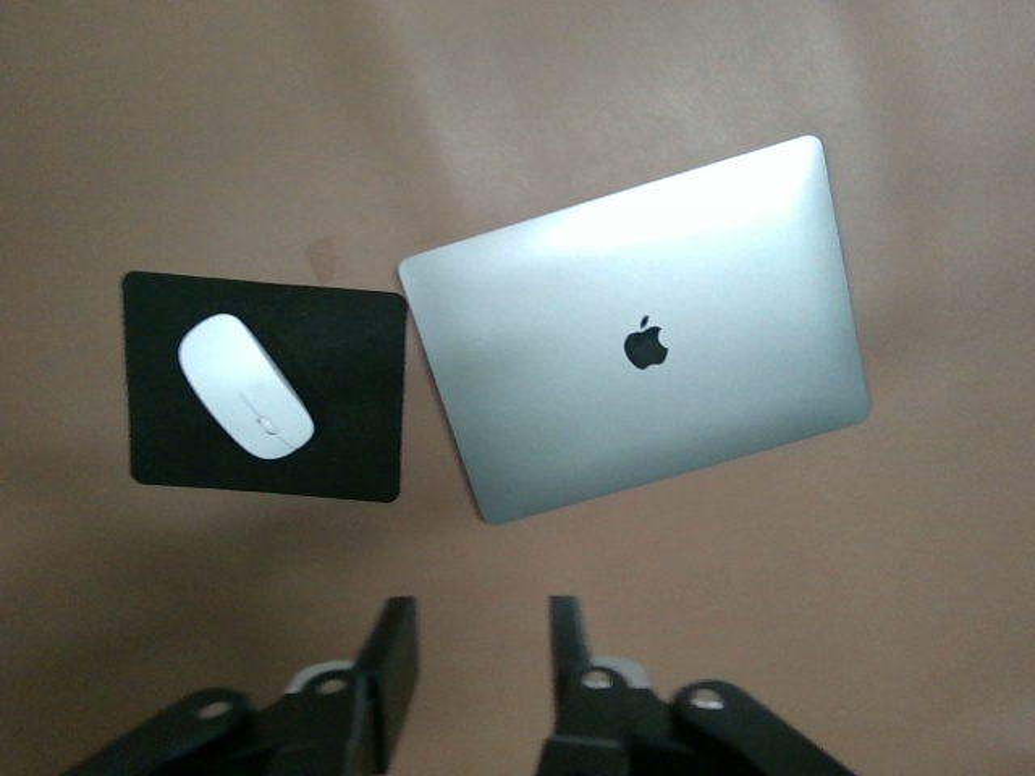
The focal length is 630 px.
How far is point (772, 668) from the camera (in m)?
0.522
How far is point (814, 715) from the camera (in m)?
0.533
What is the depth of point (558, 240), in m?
0.435
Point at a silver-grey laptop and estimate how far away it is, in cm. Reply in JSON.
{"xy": [641, 335], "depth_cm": 45.1}
